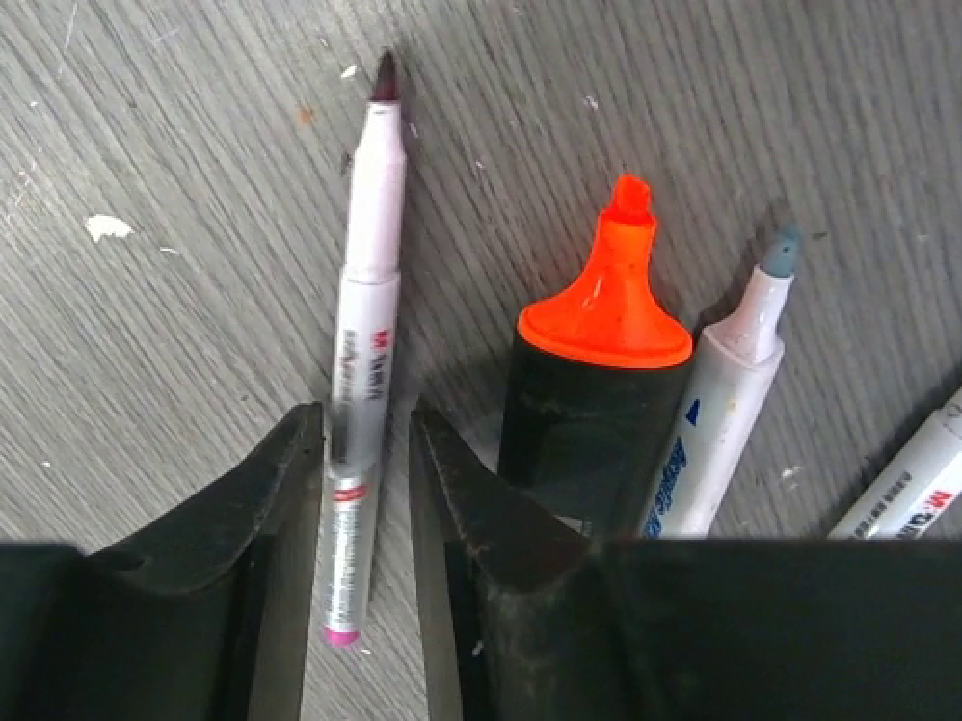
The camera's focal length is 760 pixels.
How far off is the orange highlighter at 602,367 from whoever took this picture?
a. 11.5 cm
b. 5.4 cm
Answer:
a
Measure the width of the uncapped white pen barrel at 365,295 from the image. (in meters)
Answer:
0.011 m
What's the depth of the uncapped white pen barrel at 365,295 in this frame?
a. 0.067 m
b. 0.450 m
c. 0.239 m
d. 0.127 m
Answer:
d
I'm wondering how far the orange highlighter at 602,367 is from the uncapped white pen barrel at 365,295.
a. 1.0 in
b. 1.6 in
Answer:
b
